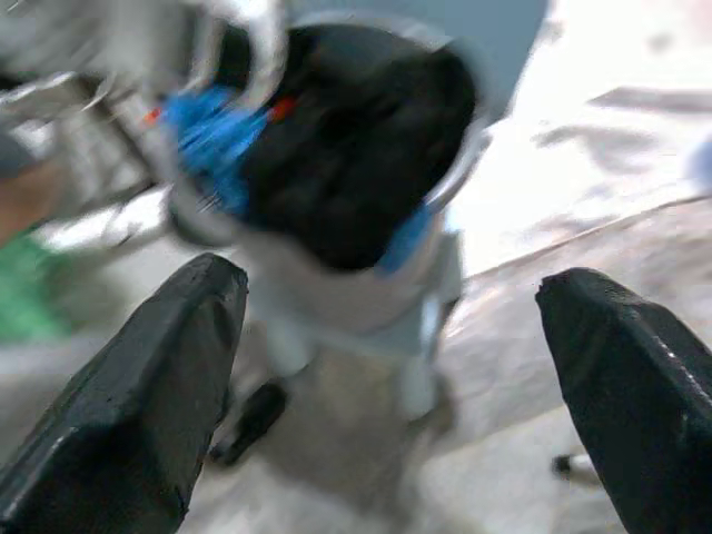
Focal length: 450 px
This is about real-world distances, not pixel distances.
So how far is the spot at pixel (516, 172) from the spot at pixel (587, 514)? Reply in plain English. -> My estimate is 70.7 cm.
In this picture, how far from the camera is the spot at pixel (317, 244)? Reply in plain English. -> Roughly 36.1 cm from the viewpoint.
Tell me which of the spot at pixel (272, 510) and the spot at pixel (444, 196) sits nearer to the lens. Reply in plain English. -> That would be the spot at pixel (444, 196).
Depth difference? the spot at pixel (516, 172) vs. the spot at pixel (587, 514). Reply in plain English. -> By about 31.8 cm.
Are the camera and the spot at pixel (429, 283) separated by more than 30 cm? True or false? -> true
What's the camera's distance to the spot at pixel (253, 506)? Reply in plain English. -> The spot at pixel (253, 506) sits about 83.6 cm away.
